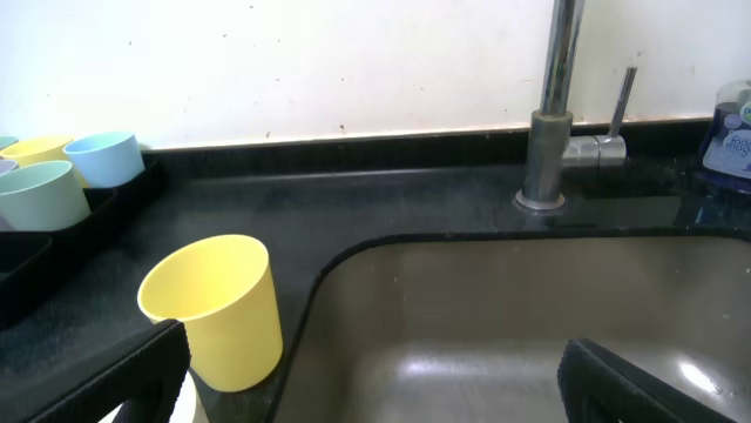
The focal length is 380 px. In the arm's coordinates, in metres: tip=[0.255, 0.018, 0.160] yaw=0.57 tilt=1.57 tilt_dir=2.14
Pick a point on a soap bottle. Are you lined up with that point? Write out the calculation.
Soap bottle: pixel (731, 129)
Spot straight below the gripper: below the picture
Gap right in the picture ~ 0.308 m
Gap up in the picture ~ 0.301 m
Picture right, in the arm's axes = (cos(yaw), sin(yaw)) = (cos(0.57), sin(0.57)) = (0.842, 0.540)
Picture up, in the arm's axes = (-sin(yaw), cos(yaw)) = (-0.540, 0.842)
Move = gap right * picture right + gap up * picture up = 0.308 * (0.842, 0.540) + 0.301 * (-0.540, 0.842) = (0.097, 0.420) m
Target = tip + move = (0.255, 0.018) + (0.097, 0.420) = (0.352, 0.438) m
Length of the move = sqrt(0.097**2 + 0.420**2) = 0.431 m
Lined up (within 0.02 m)? 0.431 >= 0.02, so no
